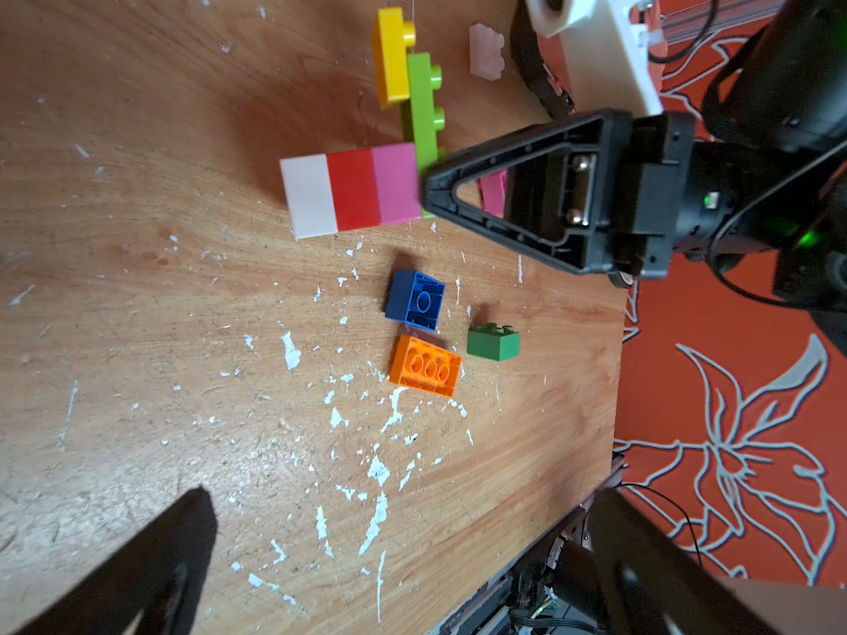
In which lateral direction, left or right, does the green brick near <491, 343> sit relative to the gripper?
That's right.
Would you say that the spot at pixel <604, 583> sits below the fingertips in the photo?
Yes.
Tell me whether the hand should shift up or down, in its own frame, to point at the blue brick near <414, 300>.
In the end effector's frame, the vertical direction toward the blue brick near <414, 300> is down.
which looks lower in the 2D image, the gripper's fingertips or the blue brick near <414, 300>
The gripper's fingertips are lower in the 2D image.
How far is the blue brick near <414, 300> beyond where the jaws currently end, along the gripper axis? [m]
Around 0.159 metres to go.
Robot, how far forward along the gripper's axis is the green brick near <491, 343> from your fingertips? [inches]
Estimated 7.8 inches.
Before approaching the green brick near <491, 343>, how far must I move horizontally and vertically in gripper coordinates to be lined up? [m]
It's 0.075 metres to the right and 0.092 metres down in the gripper's frame.
